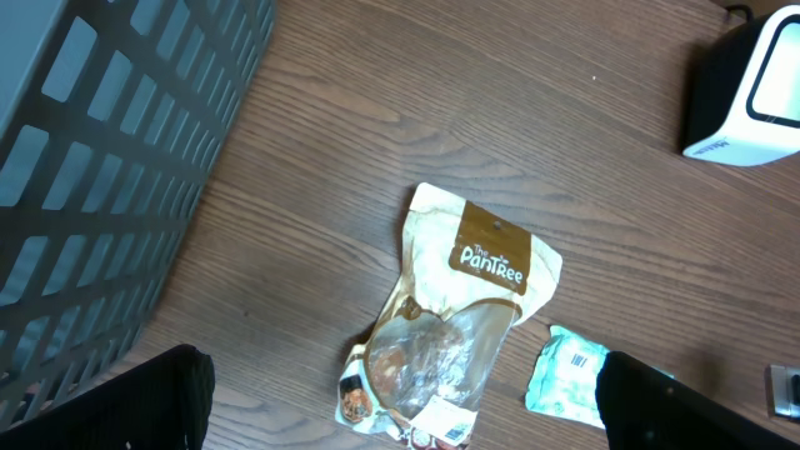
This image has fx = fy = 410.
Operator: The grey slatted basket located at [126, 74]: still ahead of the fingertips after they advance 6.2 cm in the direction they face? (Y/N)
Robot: Y
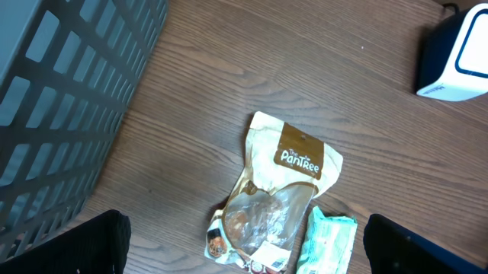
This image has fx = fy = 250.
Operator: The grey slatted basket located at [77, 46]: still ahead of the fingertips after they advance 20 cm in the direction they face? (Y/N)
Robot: N
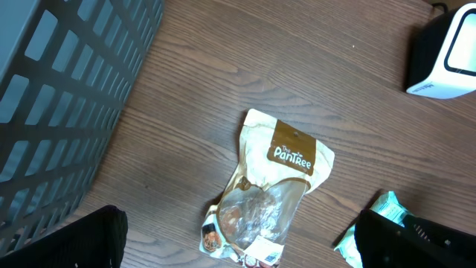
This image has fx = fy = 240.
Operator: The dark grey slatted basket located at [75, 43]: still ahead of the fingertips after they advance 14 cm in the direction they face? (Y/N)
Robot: N
